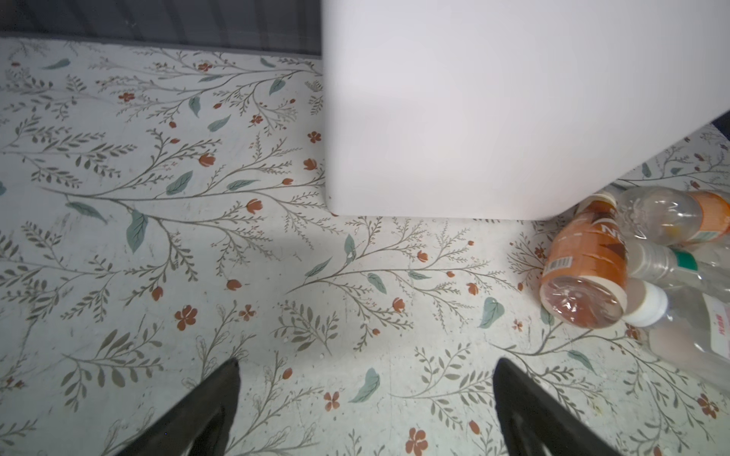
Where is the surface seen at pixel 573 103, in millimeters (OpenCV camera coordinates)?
(126, -71, 155)

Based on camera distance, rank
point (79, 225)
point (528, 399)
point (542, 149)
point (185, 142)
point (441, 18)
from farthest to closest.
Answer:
point (185, 142) > point (79, 225) > point (542, 149) > point (441, 18) > point (528, 399)

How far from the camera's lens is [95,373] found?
0.584 ft

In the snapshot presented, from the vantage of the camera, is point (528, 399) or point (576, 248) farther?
point (576, 248)

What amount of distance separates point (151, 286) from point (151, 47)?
0.31 meters

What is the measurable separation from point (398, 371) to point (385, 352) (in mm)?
17

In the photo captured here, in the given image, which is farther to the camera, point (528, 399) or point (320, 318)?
point (320, 318)

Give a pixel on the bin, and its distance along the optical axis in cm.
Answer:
(513,99), 15.0 cm

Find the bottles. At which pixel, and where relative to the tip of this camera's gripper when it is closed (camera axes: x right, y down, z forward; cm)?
(584, 260), offset (18.4, -2.6, 12.0)

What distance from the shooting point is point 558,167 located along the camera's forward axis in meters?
0.21

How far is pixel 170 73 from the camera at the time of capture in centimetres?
31.5

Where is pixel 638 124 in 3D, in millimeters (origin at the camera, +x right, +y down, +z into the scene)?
(184, -66, 173)

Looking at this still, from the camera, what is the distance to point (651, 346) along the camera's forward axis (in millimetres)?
246

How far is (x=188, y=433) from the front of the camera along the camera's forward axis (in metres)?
0.07

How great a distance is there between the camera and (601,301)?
0.665ft

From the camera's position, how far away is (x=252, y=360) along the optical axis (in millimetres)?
196

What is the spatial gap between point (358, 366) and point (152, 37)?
489 millimetres

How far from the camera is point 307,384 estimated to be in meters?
0.19

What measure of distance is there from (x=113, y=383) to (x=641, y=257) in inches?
18.29
